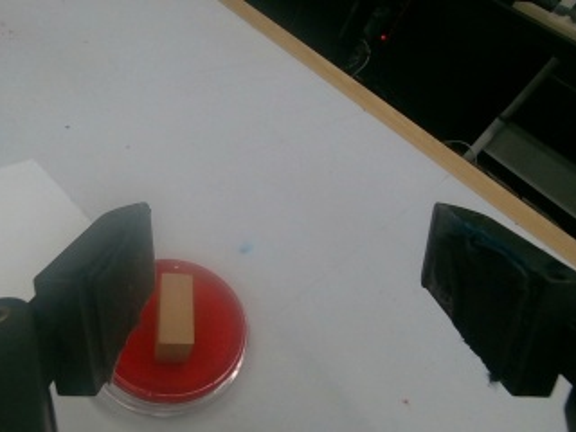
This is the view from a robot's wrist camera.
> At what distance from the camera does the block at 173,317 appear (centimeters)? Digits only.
17
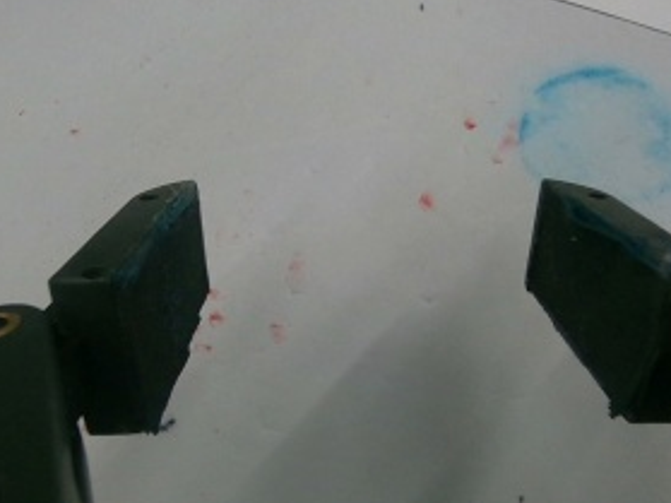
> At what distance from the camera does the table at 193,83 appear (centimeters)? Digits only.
20
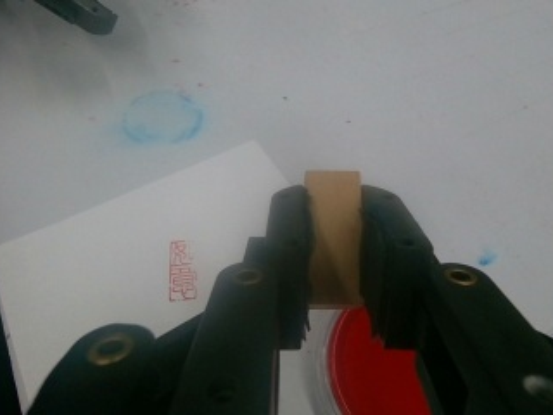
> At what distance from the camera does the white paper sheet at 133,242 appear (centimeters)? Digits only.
20
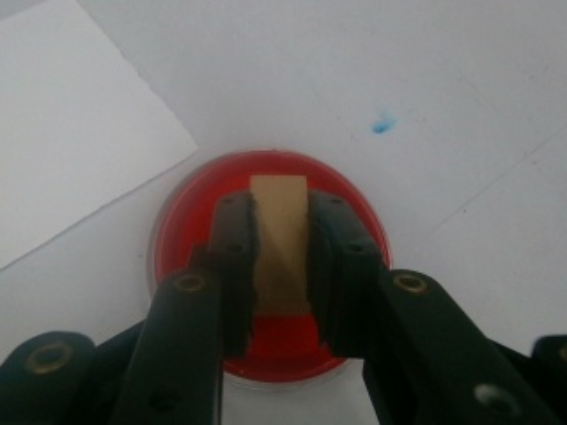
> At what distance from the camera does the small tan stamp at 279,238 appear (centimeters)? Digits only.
10
